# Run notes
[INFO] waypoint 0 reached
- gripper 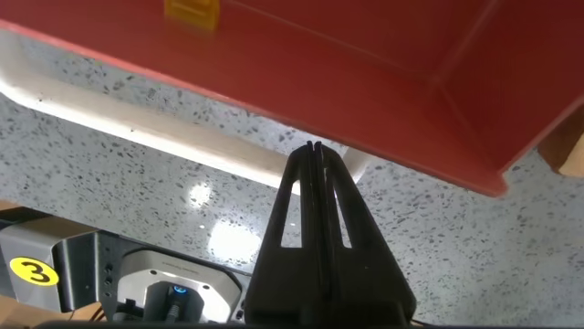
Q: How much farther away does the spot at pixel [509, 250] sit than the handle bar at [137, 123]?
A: 7.2 cm.
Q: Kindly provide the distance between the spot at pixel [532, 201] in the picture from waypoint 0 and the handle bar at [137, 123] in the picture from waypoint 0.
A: 20.8 cm.
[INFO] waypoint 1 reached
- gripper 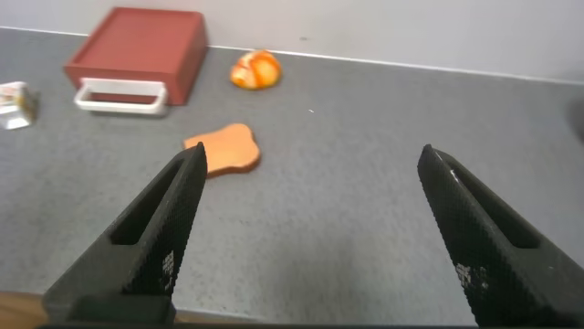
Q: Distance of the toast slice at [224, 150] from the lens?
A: 48.7 cm.
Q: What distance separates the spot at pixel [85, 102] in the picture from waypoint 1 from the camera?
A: 51.0 cm.
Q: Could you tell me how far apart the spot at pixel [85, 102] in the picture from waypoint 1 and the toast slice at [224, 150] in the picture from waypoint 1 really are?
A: 26.2 cm.
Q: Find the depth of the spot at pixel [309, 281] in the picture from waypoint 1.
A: 39.3 cm.
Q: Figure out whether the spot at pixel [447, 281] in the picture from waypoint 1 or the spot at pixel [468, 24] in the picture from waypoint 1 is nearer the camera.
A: The spot at pixel [447, 281] in the picture from waypoint 1.
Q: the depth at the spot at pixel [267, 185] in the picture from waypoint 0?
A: 18.2 cm.
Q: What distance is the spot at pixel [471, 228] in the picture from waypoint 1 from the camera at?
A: 8.8 cm.
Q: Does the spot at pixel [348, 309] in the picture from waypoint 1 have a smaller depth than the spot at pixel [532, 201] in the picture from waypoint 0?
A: Nope.
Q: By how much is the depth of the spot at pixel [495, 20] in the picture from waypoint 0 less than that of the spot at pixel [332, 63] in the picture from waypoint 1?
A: 56.7 cm.
